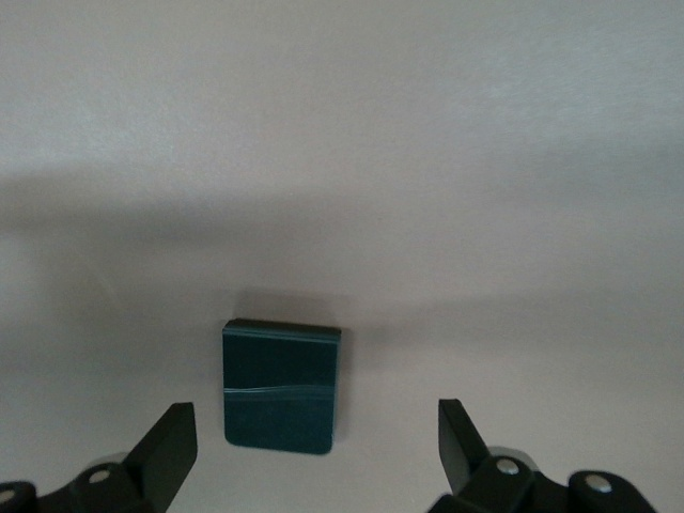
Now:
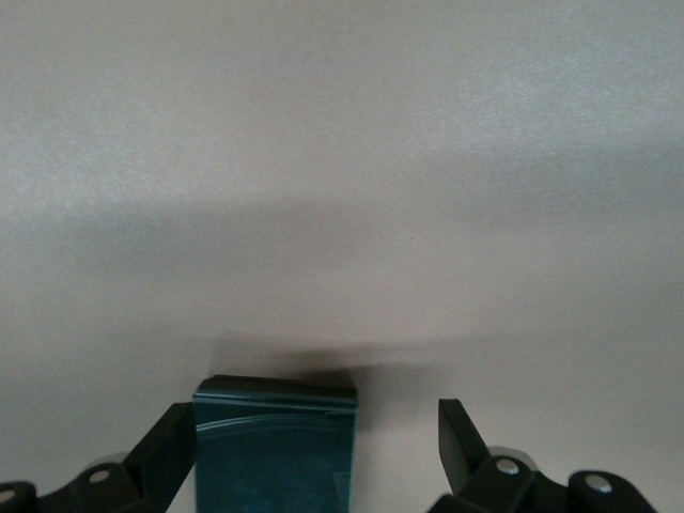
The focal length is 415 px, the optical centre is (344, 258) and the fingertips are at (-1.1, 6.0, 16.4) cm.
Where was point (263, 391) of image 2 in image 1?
[273, 329]
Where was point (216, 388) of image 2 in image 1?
[238, 326]
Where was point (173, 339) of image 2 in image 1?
[207, 290]
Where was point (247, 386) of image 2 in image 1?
[261, 325]
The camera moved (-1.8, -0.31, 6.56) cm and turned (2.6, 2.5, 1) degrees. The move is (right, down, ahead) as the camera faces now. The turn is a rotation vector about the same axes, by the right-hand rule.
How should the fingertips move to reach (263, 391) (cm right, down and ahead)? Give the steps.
In image 1: (273, 329)
Lens distortion: small
With the camera's turn undone = (273, 329) rotated by (-2.6, -2.5, -1) degrees = (255, 351)
Parallax in y = 351 - 391 = -40 px
Pixels from centre = 351 - 258 = 93 px
Depth = (focal length * move down - pixels from centre * move ahead) / parallax = (415 * (-0.31) - 93 * 6.56) / (-40) = (-128.65 - 610.08) / (-40) = -738.73 / (-40) = 18.5 cm
Right of the camera = (x - centre x) * depth / focal length = (263 - 344) * 18.5 / 415 = -3.6 cm
Down from the camera = (y - centre y) * depth / focal length = (391 - 258) * 18.5 / 415 = 5.9 cm
From the fingertips = (right, down, depth) - fingertips = (-3.6, 5.9, 18.5) - (-1.1, 6.0, 16.4) = (-2.5, -0.1, 2.1) cm
Between the fingers? no
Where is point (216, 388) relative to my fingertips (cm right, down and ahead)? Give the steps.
In image 1: (238, 326)
Lens distortion: small
With the camera's turn undone = (238, 326) rotated by (-2.6, -2.5, -1) degrees = (219, 349)
Parallax in y = 349 - 388 = -39 px
Pixels from centre = 349 - 258 = 91 px
Depth = (focal length * move down - pixels from centre * move ahead) / parallax = (415 * (-0.31) - 91 * 6.56) / (-39) = (-128.65 - 596.96) / (-39) = -725.61 / (-39) = 18.6 cm
Right of the camera = (x - centre x) * depth / focal length = (216 - 344) * 18.6 / 415 = -5.7 cm
Down from the camera = (y - centre y) * depth / focal length = (388 - 258) * 18.6 / 415 = 5.8 cm
From the fingertips = (right, down, depth) - fingertips = (-5.7, 5.8, 18.6) - (-1.1, 6.0, 16.4) = (-4.6, -0.2, 2.2) cm
Between the fingers? no
